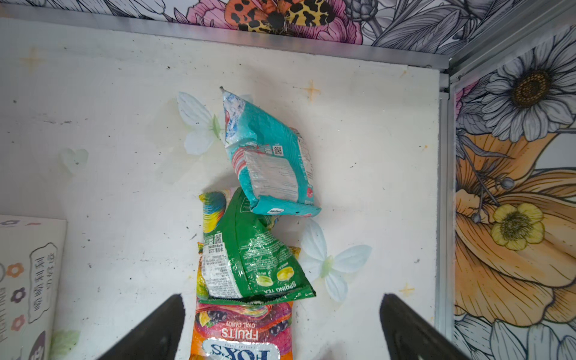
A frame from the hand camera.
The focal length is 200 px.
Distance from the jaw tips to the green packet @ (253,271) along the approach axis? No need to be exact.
Something like 9 cm.

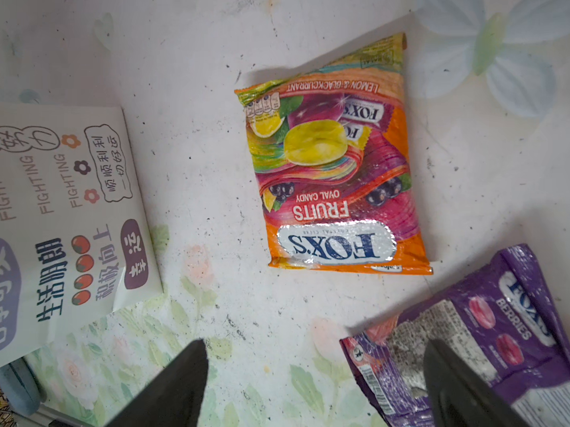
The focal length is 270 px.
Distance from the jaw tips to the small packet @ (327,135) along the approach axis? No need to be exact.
Something like 12 cm.

